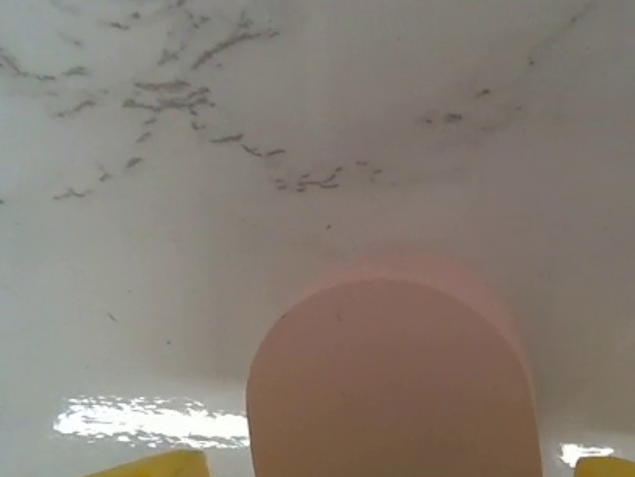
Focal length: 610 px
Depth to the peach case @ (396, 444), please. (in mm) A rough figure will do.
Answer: 90 mm.
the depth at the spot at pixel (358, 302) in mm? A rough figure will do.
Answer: 87 mm.
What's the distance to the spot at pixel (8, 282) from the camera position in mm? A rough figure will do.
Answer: 119 mm.
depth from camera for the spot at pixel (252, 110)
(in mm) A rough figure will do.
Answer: 100 mm.
